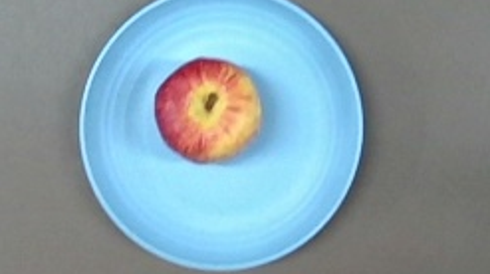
How far into the scene is the apple near <209, 110>, counting from the camera? Reply in plain English.

50.1cm from the camera.

How wide is the apple near <209, 110>, so I know how far to open the claw? Reply in plain English.

I'd estimate 6.8cm.

At what distance from the camera does the blue plate appear? Reply in plain English.

It's about 56.5cm away.

